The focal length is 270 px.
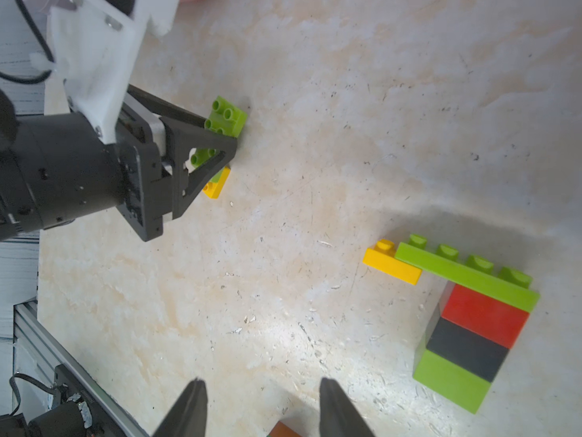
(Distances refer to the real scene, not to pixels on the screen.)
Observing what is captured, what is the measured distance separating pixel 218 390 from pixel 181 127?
0.805 ft

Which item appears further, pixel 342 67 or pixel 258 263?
pixel 258 263

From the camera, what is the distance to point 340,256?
8.23 inches

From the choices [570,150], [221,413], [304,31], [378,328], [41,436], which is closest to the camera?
[570,150]

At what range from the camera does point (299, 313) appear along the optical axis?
0.225 m

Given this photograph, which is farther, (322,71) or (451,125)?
(322,71)

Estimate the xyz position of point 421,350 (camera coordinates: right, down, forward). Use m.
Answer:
(0.078, 0.075, 0.166)

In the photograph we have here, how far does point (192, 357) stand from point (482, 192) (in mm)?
296

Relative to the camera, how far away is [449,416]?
7.02 inches

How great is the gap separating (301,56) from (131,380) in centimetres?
41.4

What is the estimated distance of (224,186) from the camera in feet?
0.843

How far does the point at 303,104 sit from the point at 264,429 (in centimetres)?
27.4

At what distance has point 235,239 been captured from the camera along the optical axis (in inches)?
9.95

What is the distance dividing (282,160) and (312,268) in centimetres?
8.8

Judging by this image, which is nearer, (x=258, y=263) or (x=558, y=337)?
(x=558, y=337)

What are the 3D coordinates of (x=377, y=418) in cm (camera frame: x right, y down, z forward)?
(6.4, 13.8, 19.7)

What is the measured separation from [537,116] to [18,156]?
0.853 feet

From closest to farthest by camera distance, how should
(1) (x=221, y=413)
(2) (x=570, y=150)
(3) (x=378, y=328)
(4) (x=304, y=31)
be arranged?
(2) (x=570, y=150) < (3) (x=378, y=328) < (4) (x=304, y=31) < (1) (x=221, y=413)

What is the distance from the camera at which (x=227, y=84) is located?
10.00 inches

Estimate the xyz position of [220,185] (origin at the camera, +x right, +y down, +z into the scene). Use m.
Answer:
(-0.069, -0.028, 0.250)

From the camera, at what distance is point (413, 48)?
0.617ft

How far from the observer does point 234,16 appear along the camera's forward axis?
249mm

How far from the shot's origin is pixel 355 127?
0.204 meters
